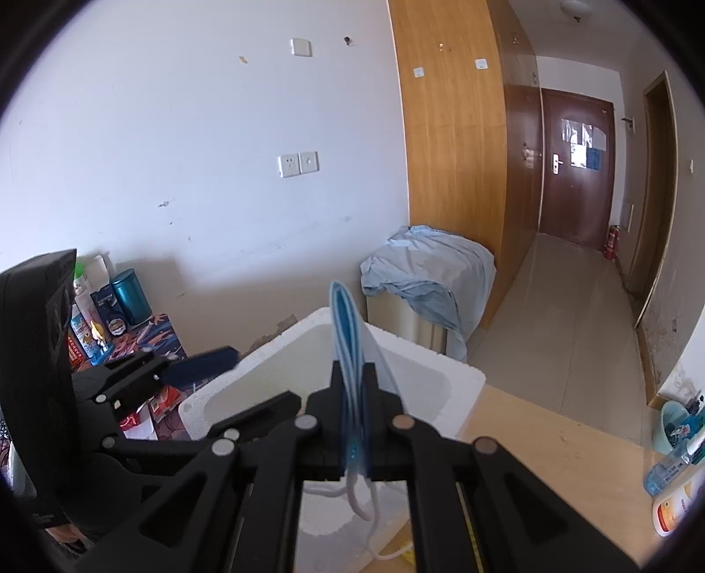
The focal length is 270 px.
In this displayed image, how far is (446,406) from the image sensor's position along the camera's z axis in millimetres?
160

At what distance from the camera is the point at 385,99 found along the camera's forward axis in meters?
1.105

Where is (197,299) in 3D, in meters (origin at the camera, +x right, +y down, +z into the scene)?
(-0.523, 0.000, 0.800)

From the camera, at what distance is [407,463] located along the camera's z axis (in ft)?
0.219

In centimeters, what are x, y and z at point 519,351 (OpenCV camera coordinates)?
(97.6, 29.9, 135.1)

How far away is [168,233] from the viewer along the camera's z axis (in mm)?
662

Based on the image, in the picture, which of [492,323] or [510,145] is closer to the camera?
[510,145]

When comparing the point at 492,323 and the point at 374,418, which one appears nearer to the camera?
the point at 374,418

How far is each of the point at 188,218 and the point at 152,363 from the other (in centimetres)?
73.9

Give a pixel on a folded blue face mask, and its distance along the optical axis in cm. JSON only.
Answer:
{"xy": [348, 326], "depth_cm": 11.6}

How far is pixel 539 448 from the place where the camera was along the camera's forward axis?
242 mm

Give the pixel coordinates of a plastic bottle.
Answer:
(674, 463)

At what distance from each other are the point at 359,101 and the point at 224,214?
813mm

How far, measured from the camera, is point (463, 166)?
1.188 metres

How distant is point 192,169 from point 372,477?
0.890 meters

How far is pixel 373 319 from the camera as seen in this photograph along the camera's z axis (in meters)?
1.442

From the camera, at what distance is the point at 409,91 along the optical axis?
1.133m

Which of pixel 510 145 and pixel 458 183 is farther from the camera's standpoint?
pixel 458 183

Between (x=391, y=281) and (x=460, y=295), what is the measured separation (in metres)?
0.322
